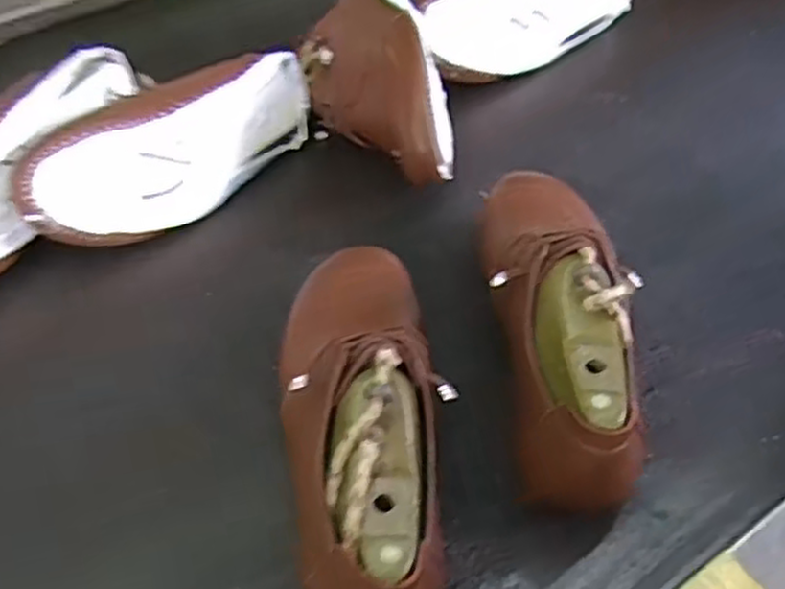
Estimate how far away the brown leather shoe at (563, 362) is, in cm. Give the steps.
Opposite edges: (543, 173), (603, 511)
Actual size across the view ≈ 19.3 cm
Apparent size = √((603 − 543)² + (511 − 173)²) = 343 px
Focal length ≈ 740 px
Depth = focal length × actual size / apparent size = 740 × 19.3 / 343 = 41.6 cm
